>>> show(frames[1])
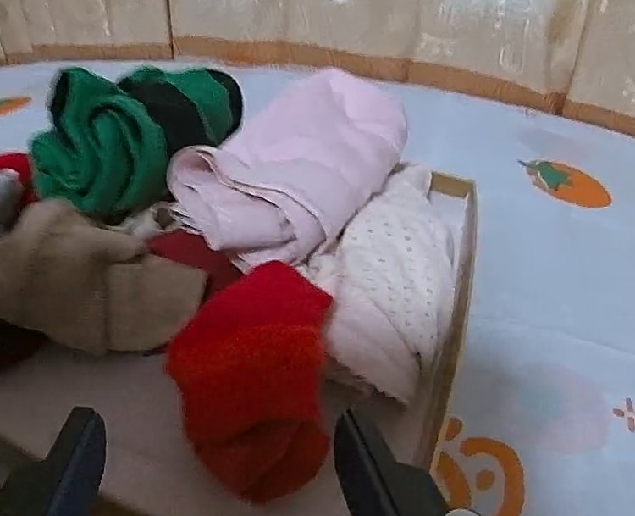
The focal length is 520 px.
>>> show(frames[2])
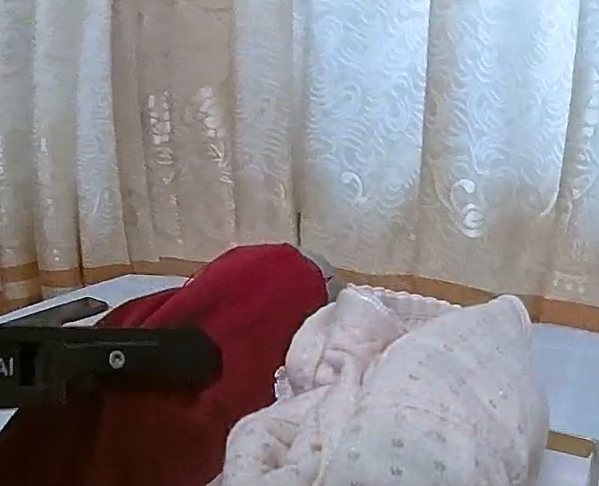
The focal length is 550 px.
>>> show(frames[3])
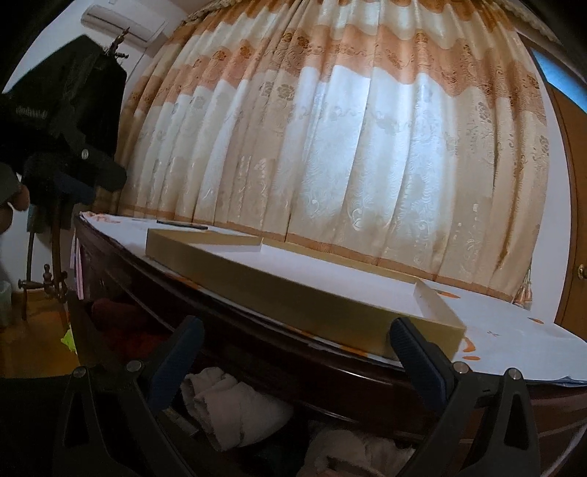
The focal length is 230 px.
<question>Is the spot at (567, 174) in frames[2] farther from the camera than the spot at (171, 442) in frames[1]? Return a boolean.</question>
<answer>true</answer>
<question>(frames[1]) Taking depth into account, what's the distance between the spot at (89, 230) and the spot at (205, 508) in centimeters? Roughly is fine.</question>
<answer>14 cm</answer>
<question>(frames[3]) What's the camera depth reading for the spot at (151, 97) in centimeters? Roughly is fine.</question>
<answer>107 cm</answer>
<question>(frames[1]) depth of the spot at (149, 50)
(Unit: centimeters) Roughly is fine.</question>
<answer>69 cm</answer>
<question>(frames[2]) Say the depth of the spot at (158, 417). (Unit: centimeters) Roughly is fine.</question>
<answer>16 cm</answer>
